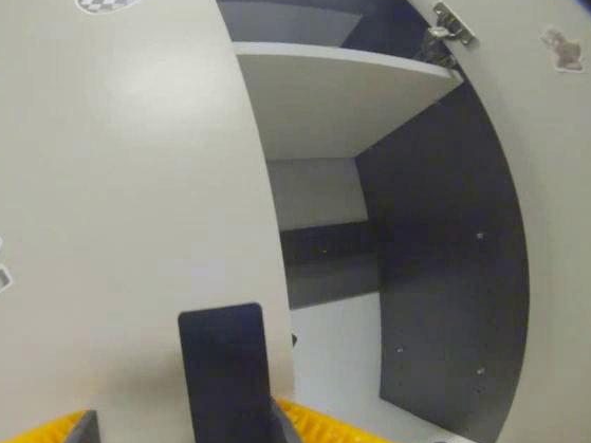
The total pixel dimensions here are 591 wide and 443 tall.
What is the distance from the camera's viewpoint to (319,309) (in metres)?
0.30

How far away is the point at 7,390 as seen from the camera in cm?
10.2

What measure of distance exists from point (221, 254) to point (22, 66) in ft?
0.59

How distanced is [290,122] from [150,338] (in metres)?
0.18

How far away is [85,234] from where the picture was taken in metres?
0.13

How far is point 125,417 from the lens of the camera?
0.12 metres

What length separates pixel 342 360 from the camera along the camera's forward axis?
0.30 metres

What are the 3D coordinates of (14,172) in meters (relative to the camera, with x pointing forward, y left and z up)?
(0.126, 0.138, 0.032)

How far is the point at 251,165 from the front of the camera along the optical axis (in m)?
0.17

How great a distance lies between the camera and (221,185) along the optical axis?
0.16 m

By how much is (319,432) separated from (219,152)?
0.15m

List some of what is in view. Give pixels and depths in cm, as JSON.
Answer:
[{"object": "shelf", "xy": [332, 90], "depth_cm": 18.7}, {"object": "dark handle", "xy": [224, 418], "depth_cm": 10.6}]

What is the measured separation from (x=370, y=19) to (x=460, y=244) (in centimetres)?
20.5

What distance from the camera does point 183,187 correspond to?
15.6 cm

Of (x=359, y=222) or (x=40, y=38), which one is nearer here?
(x=40, y=38)

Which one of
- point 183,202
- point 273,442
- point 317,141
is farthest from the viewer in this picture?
point 317,141

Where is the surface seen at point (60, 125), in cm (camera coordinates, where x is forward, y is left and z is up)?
(14.0, 11.8, 6.2)

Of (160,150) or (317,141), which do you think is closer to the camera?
(160,150)
